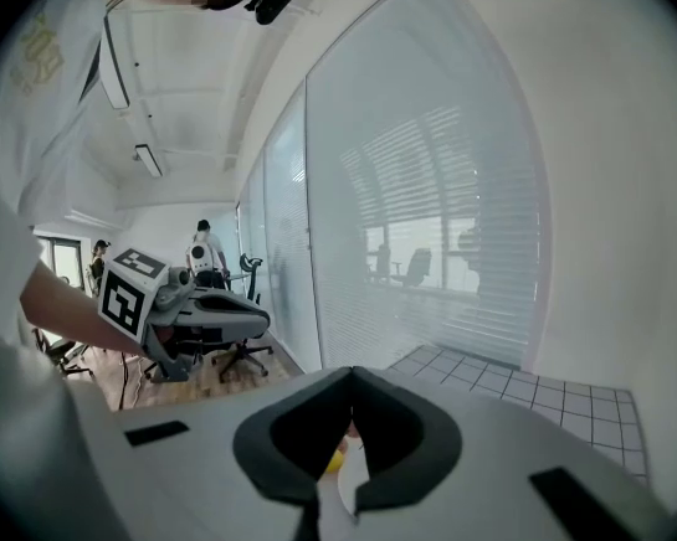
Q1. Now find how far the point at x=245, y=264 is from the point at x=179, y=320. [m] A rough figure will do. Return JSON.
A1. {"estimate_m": 1.59}

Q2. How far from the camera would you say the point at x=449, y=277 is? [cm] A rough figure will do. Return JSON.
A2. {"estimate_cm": 48}

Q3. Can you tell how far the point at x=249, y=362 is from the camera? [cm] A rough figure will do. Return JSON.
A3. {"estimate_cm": 167}

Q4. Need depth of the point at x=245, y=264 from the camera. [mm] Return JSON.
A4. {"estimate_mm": 1589}

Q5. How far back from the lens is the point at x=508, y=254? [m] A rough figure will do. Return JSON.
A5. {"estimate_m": 0.34}

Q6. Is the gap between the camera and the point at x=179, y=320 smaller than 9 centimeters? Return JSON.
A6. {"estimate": false}

